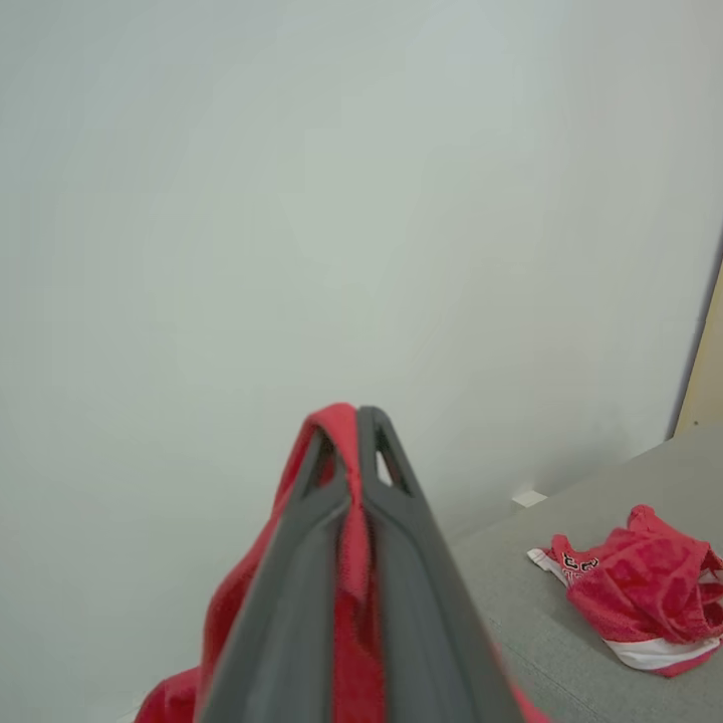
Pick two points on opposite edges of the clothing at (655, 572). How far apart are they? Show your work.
Actual size ≈ 13.6 cm
Edge pixels: (594, 627), (693, 539)
Size in pixels = sqrt((693 - 594)^2 + (627 - 539)^2) = 132 px
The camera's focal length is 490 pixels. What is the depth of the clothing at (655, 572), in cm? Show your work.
Depth = focal length * actual size / size in pixels = 490 * 13.6 / 132 = 50.5 cm
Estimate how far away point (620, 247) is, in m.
1.083
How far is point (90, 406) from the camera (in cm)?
51.9
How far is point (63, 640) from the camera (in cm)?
56.3
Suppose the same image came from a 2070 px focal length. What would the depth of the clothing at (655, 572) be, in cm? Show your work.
Depth = focal length * actual size / size in pixels = 2070 * 13.6 / 132 = 213.3 cm
